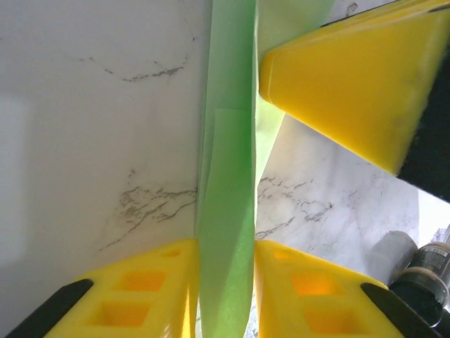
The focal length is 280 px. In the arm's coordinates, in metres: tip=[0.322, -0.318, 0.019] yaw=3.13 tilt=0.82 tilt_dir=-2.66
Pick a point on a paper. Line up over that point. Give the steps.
Paper: pixel (225, 211)
Going straight down, the gripper lands at: (222, 251)
Offset right in the picture ≈ 0.002 m
Offset up in the picture ≈ 0.014 m
Picture right, in the arm's axes = (cos(yaw), sin(yaw)) = (cos(3.13), sin(3.13)) = (-1.000, 0.012)
Picture up, in the arm's axes = (-sin(yaw), cos(yaw)) = (-0.012, -1.000)
Move = offset right * picture right + offset up * picture up = 0.002 * (-1.000, 0.012) + 0.014 * (-0.012, -1.000) = (-0.002, -0.014) m
Goal = tip + move = (0.322, -0.318) + (-0.002, -0.014) = (0.320, -0.332) m
Distance to move = sqrt((-0.002)^2 + (-0.014)^2) = 0.014 m
Lined up already (within 0.02 m)? 0.014 < 0.02, so yes
